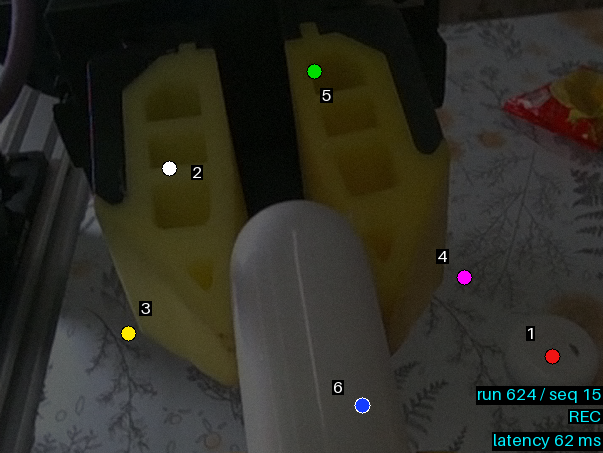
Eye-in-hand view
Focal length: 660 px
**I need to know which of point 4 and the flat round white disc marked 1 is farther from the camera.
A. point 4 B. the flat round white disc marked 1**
A

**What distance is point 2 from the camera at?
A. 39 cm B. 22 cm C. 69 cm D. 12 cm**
D

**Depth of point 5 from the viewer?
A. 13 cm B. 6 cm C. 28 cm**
A

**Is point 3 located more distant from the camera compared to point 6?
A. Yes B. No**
A

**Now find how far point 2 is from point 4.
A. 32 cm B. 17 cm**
A

